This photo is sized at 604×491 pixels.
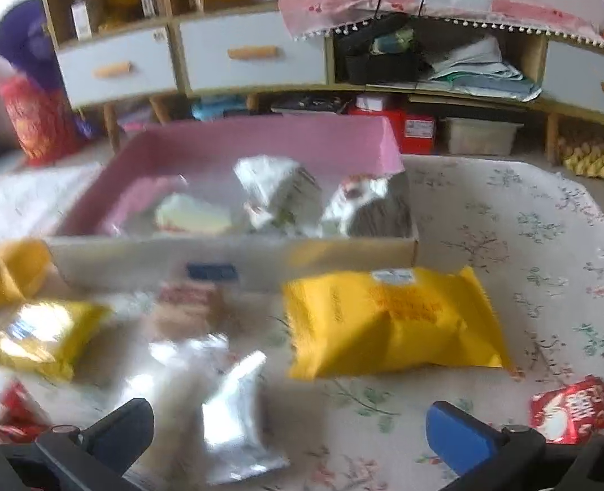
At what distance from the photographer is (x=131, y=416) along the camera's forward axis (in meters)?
0.103

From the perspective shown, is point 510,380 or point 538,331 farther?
point 538,331

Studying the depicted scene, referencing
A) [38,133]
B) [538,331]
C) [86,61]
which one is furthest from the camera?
[38,133]

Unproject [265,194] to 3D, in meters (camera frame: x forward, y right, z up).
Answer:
(0.269, -0.023, 0.033)

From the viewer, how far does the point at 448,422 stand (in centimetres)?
10.6

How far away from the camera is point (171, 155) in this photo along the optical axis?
41.6cm

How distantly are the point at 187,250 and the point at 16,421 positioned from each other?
14.3cm

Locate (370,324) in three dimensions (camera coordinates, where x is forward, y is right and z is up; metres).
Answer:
(0.197, 0.033, -0.037)

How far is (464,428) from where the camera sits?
0.097m

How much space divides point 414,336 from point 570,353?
0.115 metres

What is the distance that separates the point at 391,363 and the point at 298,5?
92.8 cm

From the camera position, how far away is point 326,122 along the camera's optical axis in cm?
38.9

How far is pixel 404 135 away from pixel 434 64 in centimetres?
21.0

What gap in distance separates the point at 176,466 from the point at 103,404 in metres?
0.062

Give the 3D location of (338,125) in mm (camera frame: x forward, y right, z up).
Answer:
(390, 35, 115)

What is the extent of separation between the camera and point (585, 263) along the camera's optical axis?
0.920 ft

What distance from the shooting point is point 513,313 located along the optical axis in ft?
0.805

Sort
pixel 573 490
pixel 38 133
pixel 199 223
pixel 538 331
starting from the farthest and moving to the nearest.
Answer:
pixel 38 133, pixel 199 223, pixel 538 331, pixel 573 490

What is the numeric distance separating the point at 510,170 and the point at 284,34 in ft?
2.409

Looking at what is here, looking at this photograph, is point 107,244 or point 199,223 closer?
point 107,244

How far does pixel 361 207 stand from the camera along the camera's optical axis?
23.4 cm

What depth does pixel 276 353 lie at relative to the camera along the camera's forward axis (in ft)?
0.758

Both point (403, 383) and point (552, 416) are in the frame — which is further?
point (403, 383)
